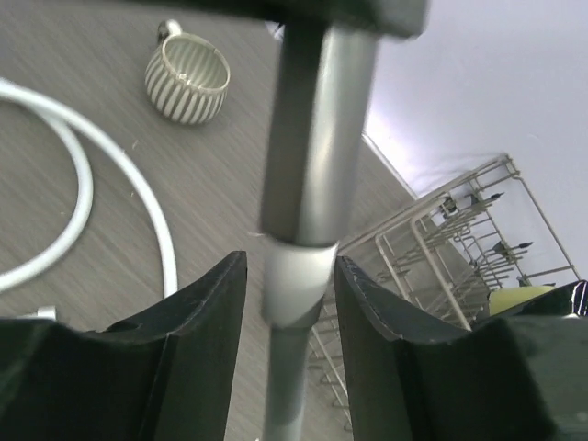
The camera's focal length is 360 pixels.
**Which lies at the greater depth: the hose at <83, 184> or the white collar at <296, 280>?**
The hose

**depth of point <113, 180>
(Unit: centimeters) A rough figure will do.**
40 centimeters

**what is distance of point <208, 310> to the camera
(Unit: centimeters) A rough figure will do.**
9 centimeters

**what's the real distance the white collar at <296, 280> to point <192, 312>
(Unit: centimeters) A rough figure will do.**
4 centimeters

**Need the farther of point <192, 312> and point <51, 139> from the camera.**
Point <51, 139>

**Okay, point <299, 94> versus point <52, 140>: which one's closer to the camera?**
Point <299, 94>

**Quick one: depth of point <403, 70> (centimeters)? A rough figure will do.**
63 centimeters

